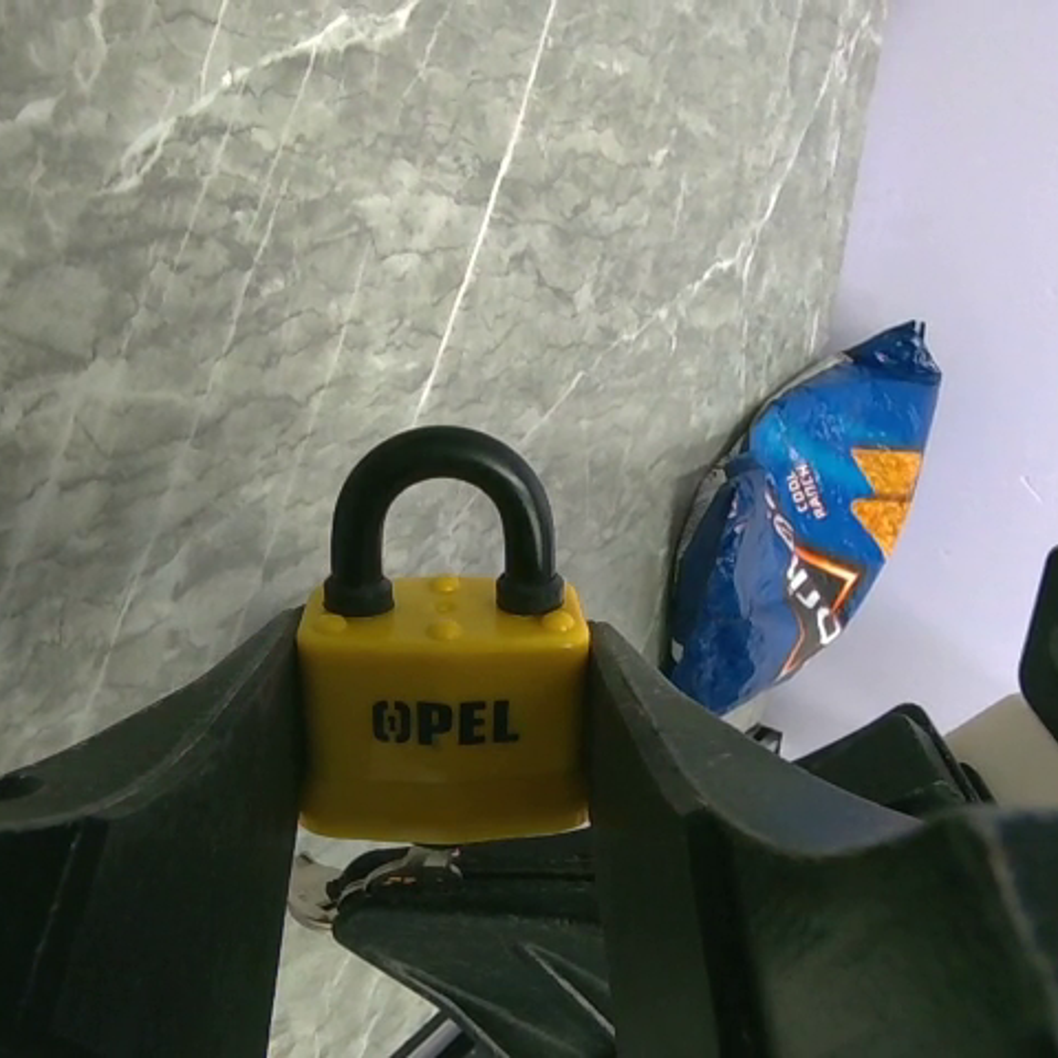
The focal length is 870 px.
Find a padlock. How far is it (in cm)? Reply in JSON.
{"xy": [439, 682], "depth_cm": 12.3}
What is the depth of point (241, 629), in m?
0.23
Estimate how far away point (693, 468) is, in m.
0.46
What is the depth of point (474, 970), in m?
0.17
